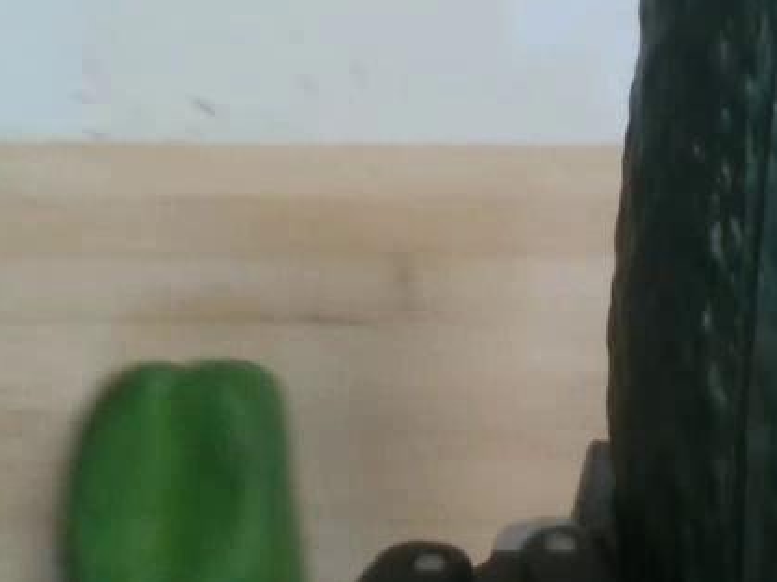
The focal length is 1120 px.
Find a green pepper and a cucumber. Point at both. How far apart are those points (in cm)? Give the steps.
Green pepper: at (184, 499), depth ≈ 31.8 cm
Cucumber: at (748, 273), depth ≈ 13.7 cm
Gap in the image plane ≈ 13.3 cm
Depth gap = 31.8 - 13.7 = 18.1 cm
Distance = √(gap in the image plane² + depth gap²) = √(13.3² + 18.1²) = 22.5 cm
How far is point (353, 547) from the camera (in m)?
0.378
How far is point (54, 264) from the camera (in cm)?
40.1
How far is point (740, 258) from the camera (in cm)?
13.7
